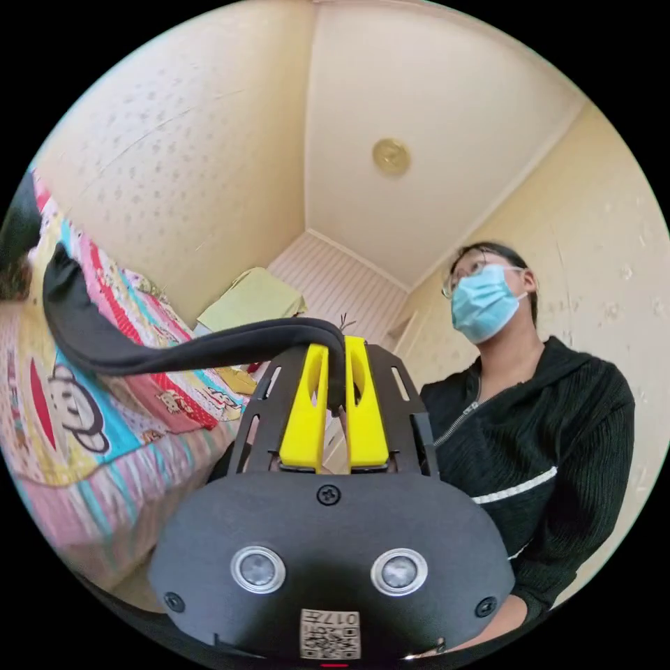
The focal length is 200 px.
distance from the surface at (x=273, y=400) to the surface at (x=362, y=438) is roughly 0.04 meters
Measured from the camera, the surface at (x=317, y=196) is 2.63 meters away.
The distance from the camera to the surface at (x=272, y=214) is 2.43 meters.
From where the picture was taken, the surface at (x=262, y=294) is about 2.70 meters away.
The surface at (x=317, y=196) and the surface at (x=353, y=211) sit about 0.67 meters from each other.
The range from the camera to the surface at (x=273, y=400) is 0.08 meters.
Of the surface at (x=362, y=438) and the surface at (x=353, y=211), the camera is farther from the surface at (x=353, y=211).
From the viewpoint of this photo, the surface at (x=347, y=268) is 3.38 meters away.
